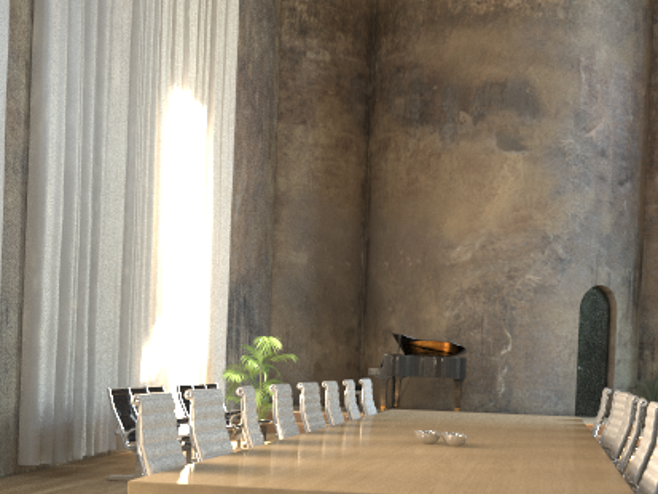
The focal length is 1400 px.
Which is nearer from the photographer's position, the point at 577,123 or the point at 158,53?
the point at 158,53

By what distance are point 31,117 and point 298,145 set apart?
11984mm

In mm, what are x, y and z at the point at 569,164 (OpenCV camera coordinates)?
(4083, -1370, 23991)

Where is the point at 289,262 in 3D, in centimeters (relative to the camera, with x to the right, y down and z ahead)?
(-69, 28, 2471)

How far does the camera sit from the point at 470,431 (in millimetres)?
8499

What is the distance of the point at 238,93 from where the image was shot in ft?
71.2

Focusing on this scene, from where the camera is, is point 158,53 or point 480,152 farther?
point 480,152

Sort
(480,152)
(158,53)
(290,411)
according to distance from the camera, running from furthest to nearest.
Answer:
(480,152), (158,53), (290,411)

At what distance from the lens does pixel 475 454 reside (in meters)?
6.24

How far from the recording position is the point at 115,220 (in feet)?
49.6

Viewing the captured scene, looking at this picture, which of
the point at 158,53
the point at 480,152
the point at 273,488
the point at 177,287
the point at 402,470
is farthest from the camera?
the point at 480,152

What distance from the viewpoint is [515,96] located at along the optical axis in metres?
24.0

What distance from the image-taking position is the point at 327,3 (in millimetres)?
25352

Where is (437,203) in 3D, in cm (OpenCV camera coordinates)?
(186, -73, 2426)

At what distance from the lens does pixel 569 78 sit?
79.0ft

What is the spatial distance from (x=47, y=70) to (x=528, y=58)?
12.5m

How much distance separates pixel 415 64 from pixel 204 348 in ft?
26.4

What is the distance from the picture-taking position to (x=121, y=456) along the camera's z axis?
1547cm

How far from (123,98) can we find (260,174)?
811 cm

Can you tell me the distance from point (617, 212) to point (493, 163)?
2430mm

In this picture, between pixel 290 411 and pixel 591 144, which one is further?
pixel 591 144

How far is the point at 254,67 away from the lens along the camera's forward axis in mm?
22796

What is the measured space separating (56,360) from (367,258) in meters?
12.8
